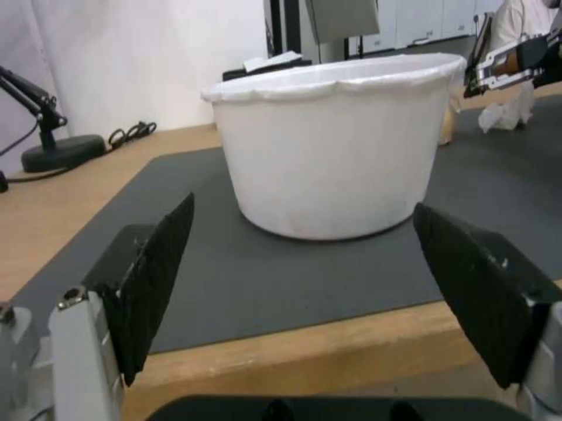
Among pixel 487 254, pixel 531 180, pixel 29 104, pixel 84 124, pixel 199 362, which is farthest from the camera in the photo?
pixel 84 124

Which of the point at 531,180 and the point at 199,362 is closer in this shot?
the point at 199,362

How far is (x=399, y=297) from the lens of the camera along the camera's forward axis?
0.586 feet

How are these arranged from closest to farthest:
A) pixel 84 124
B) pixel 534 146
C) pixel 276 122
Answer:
1. pixel 276 122
2. pixel 534 146
3. pixel 84 124

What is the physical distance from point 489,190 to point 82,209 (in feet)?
1.488

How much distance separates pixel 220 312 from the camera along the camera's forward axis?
0.606ft

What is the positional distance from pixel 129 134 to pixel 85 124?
0.146 metres

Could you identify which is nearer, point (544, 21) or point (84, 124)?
point (84, 124)

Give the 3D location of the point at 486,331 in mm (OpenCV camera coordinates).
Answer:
(60, 26, 83)

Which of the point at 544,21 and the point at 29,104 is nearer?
the point at 29,104

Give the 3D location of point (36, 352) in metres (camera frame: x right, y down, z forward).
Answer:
(-0.062, 0.027, 0.071)

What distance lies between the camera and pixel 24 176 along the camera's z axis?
51.2cm

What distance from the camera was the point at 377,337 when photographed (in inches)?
6.47

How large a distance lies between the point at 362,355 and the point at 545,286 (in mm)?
106

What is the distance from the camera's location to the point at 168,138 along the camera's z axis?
641 millimetres

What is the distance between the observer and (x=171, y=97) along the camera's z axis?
2.337ft

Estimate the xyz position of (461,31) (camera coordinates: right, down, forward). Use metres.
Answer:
(1.713, -1.284, 2.693)

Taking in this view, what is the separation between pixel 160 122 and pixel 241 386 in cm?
67.3

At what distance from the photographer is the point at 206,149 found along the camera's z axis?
517 millimetres

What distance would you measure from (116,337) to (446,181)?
1.044ft

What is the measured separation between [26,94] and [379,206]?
649 mm

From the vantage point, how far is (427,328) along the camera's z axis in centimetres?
16.4

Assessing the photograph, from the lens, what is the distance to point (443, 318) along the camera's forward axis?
16.5cm
